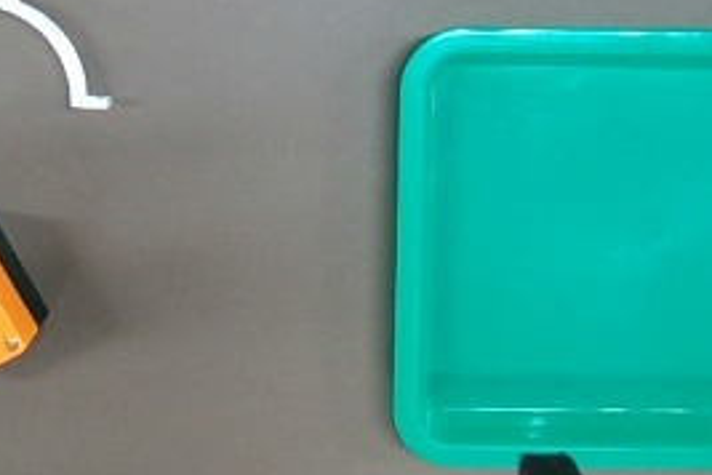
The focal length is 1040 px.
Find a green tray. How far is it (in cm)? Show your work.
Location: (678, 241)
Endpoints: (678, 465), (684, 33)
Size in the image = √((684 - 678)² + (465 - 33)²) = 432 px
Actual size ≈ 26.1 cm
Depth = focal length × actual size / size in the image = 1040 × 26.1 / 432 = 62.8 cm
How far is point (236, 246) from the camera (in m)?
0.633
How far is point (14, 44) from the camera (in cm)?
61.9
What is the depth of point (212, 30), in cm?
61.8
